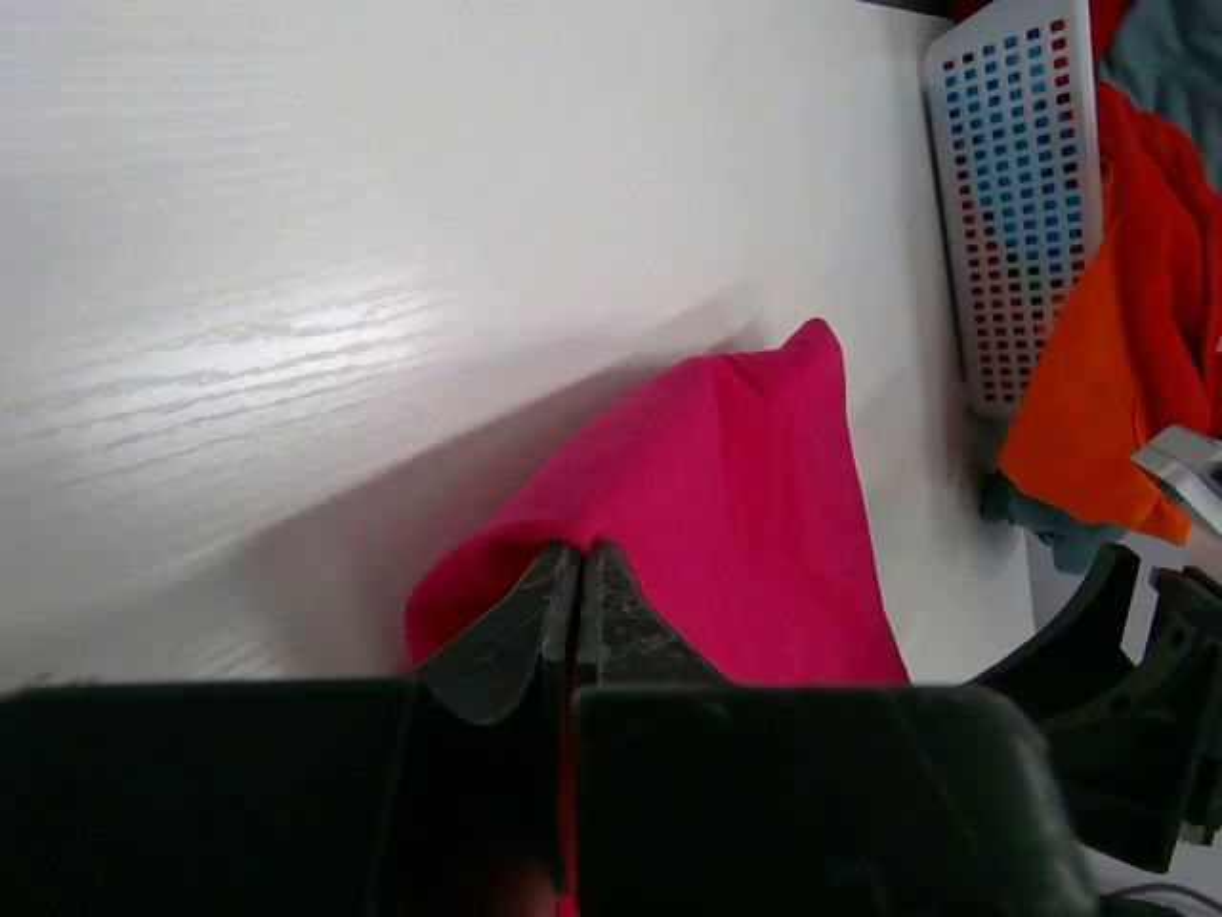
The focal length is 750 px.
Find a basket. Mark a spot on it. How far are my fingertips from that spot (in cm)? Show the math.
Where the fingertips would meet: pixel (587, 550), depth ≈ 14.9 cm
Basket: pixel (1022, 191), depth ≈ 49.7 cm
Ahead = object depth - fingertip depth = 49.7 - 14.9 = 34.8 cm
Right of the fingertips ≈ 27.8 cm
Down from the fingertips ≈ -20.2 cm
Straight-line distance = sqrt(ahead^2 + right^2 + down^2) = sqrt(34.8^2 + 27.8^2 + (-20.2)^2) = 48.9 cm
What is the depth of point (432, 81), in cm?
20.3
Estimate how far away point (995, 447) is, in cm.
64.8
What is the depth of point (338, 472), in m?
0.181
